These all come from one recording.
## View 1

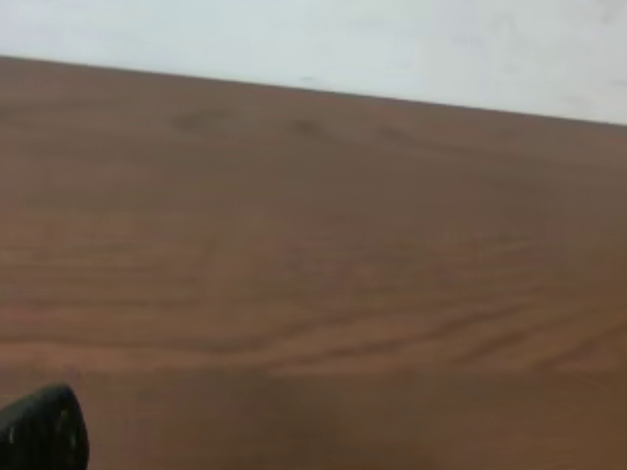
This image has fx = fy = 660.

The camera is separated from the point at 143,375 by 12.0 in.
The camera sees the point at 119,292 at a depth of 13.7 in.
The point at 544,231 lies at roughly 17.5 in from the camera.
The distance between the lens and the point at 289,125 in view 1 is 20.9 in.
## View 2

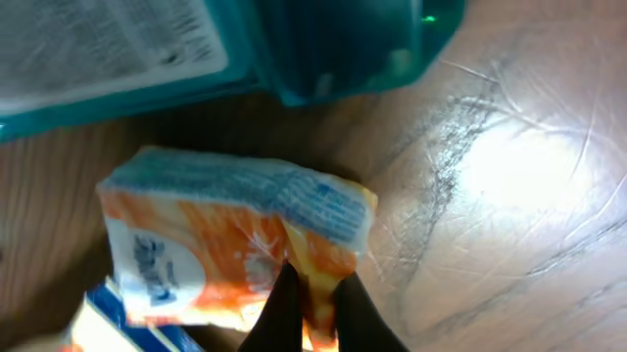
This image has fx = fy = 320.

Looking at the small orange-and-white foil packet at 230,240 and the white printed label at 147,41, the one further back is the small orange-and-white foil packet.
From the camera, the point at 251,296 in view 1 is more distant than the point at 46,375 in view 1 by 2.2 in.
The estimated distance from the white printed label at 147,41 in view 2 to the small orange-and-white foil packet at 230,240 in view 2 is 2.1 in.
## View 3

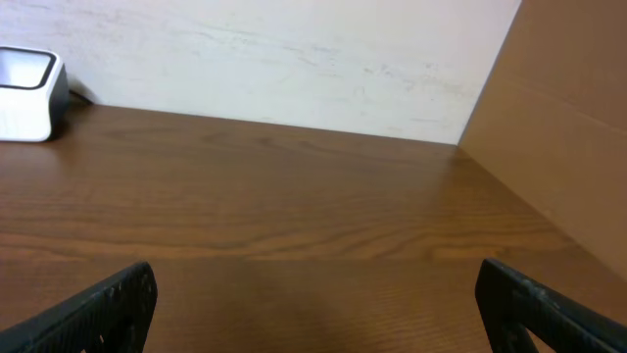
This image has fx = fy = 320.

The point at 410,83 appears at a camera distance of 24.2 in.
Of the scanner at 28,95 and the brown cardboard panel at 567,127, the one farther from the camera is the brown cardboard panel.
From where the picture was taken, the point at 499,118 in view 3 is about 23.8 in away.
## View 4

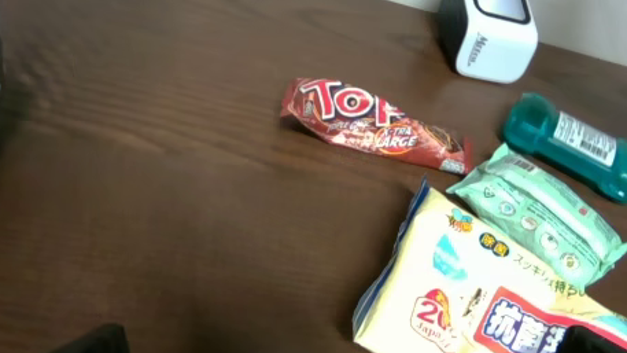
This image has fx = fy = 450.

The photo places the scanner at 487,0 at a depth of 18.1 in.
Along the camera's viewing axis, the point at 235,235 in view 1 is 15.7 in out.
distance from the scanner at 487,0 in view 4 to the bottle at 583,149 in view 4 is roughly 7.3 in
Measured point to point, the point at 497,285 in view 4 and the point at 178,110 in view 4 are 9.7 in apart.
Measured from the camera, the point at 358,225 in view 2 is 3.3 in away.
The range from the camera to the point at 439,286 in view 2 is 4.3 in.
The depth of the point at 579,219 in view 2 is 3.6 in.
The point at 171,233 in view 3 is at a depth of 12.4 in.
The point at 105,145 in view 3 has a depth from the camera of 16.8 in.
